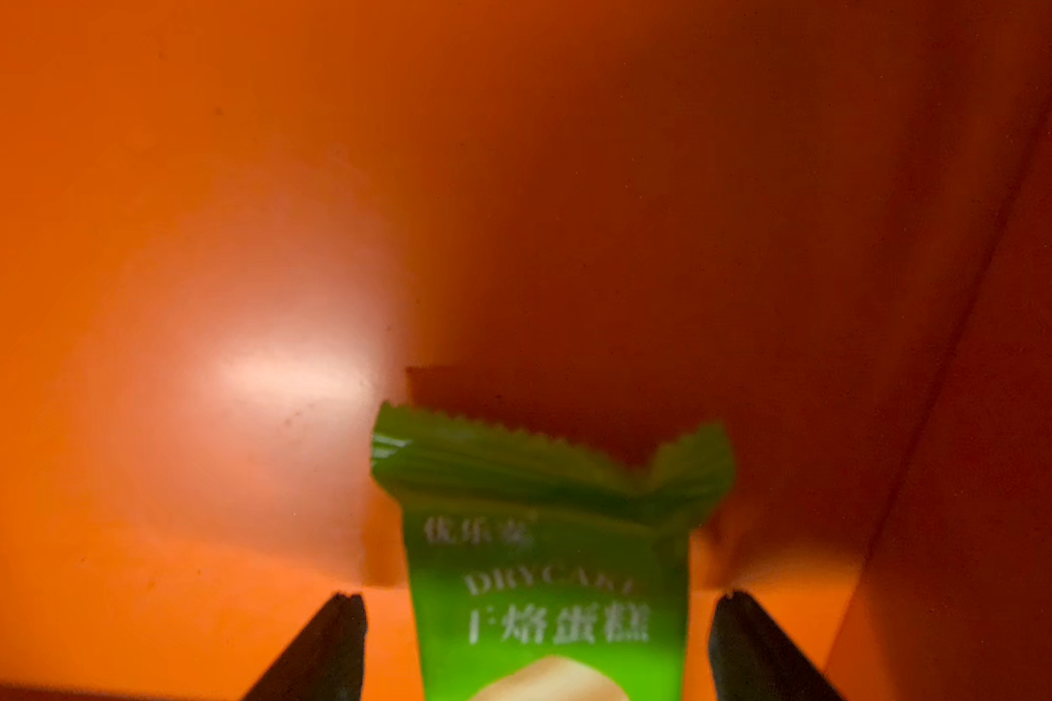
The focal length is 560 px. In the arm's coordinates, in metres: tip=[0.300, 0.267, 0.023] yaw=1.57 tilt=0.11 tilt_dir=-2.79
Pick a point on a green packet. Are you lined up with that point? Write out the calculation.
Green packet: pixel (549, 538)
Going straight down, the gripper lands at: (534, 631)
Gap right in the image ≈ 0.002 m
Gap up in the image ≈ 0.023 m
Image right, in the arm's axes = (cos(yaw), sin(yaw)) = (cos(1.57), sin(1.57)) = (0.001, 1.000)
Image up, in the arm's axes = (-sin(yaw), cos(yaw)) = (-1.000, 0.001)
Move = gap right · image right + gap up · image up = 0.002 · (0.001, 1.000) + 0.023 · (-1.000, 0.001) = (-0.023, 0.002) m
New position = tip + move = (0.300, 0.267) + (-0.023, 0.002) = (0.277, 0.269) m
Length of the move = √((-0.023)² + 0.002²) = 0.023 m
Lined up (within 0.02 m)? 0.023 ≥ 0.02, so no
